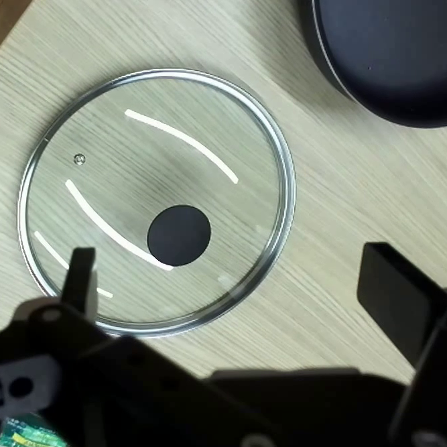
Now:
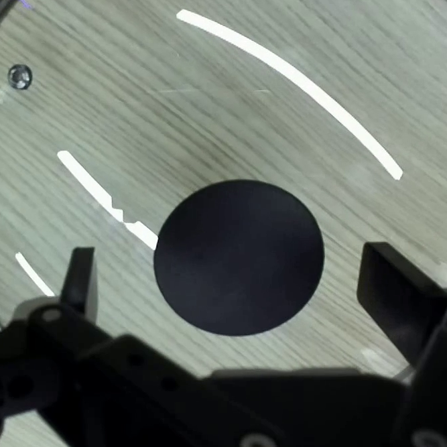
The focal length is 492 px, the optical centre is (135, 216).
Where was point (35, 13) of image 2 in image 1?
[74, 122]
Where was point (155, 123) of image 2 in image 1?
[131, 173]
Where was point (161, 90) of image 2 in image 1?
[134, 157]
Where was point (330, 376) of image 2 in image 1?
on the gripper
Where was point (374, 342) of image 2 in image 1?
[228, 268]
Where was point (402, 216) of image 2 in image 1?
[238, 210]
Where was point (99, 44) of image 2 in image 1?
[106, 137]
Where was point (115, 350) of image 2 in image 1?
on the gripper
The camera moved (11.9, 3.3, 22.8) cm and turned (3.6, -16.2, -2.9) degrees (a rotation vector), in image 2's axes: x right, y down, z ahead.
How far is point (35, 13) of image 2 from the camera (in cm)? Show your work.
In image 1: (74, 122)
Lens distortion: small
With the camera's turn undone = (74, 122) rotated by (-3.6, 16.2, 2.9) degrees = (218, 154)
Disparity in x = 218 − 35 = 183 px
Pixels from centre = 218 − 135 = 83 px
Depth = (focal length × move right − pixels from centre × move ahead) ÷ disparity = (492 × 11.9 − 83 × 22.8) ÷ 183 = (5854.8 − 1892.4) ÷ 183 = 3962.4 ÷ 183 = 21.7 cm
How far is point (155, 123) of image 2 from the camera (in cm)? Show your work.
In image 1: (131, 173)
Lens distortion: small
With the camera's turn undone = (131, 173) rotated by (-3.6, 16.2, 2.9) degrees = (275, 207)
Disparity in x = 275 − 155 = 120 px
Pixels from centre = 275 − 135 = 140 px
Depth = (focal length × move right − pixels from centre × move ahead) ÷ disparity = (492 × 11.9 − 140 × 22.8) ÷ 120 = (5854.8 − 3192) ÷ 120 = 2662.8 ÷ 120 = 22.2 cm
